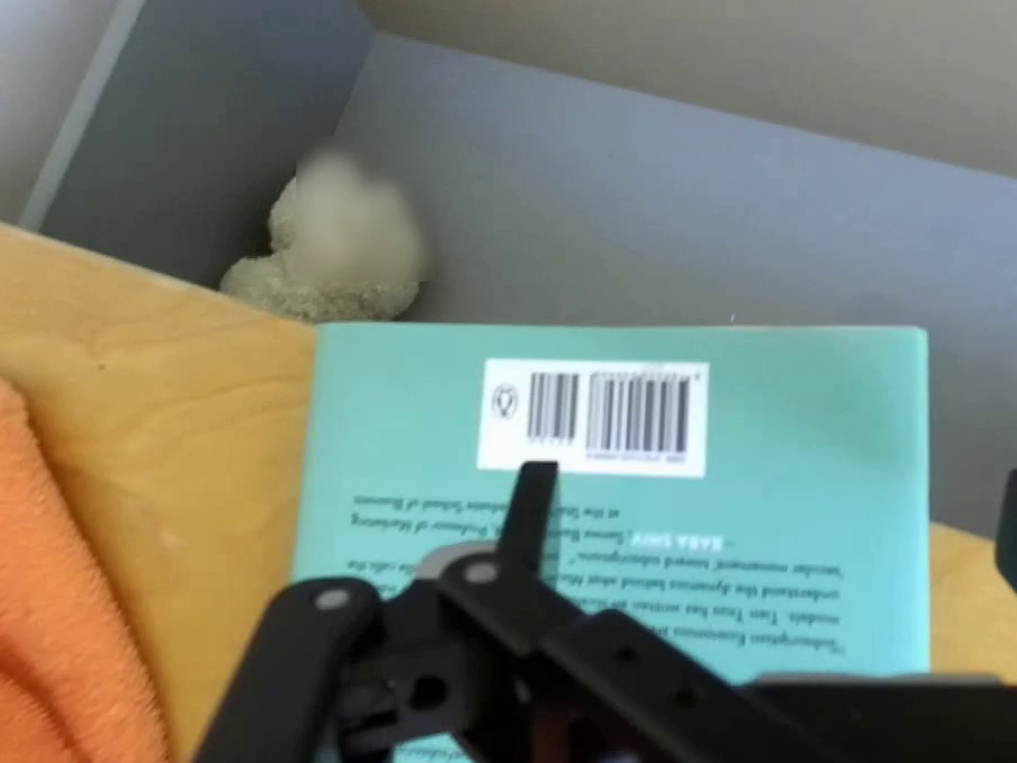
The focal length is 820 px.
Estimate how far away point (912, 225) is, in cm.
45.5
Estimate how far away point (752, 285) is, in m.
0.47
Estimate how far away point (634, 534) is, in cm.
19.5
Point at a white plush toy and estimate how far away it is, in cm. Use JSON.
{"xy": [343, 269], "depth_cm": 43.5}
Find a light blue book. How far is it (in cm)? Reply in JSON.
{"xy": [735, 437], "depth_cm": 19.5}
